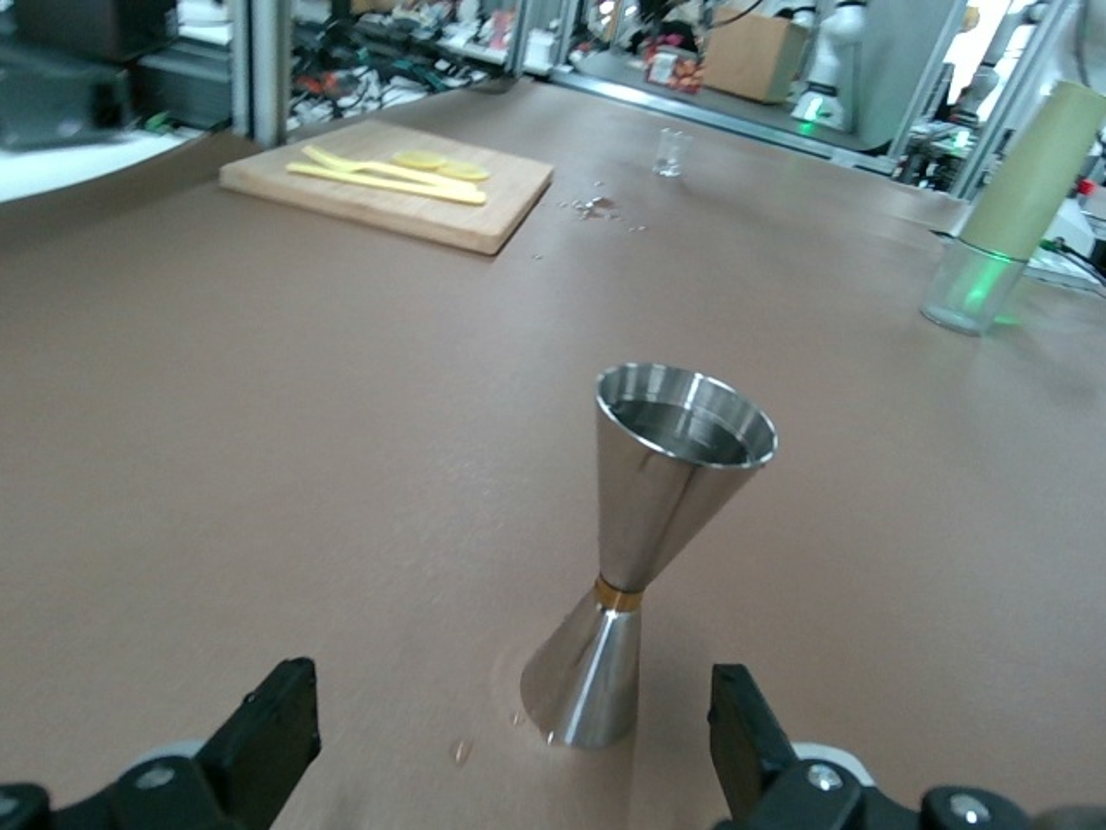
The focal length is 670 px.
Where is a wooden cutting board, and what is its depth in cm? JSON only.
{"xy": [481, 229], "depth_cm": 56.7}
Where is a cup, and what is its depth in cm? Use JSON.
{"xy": [666, 172], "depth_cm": 106.3}
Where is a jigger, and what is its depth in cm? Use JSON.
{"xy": [685, 474], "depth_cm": 15.4}
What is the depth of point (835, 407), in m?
0.47
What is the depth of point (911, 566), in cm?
33.1
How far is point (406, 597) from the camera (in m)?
0.24
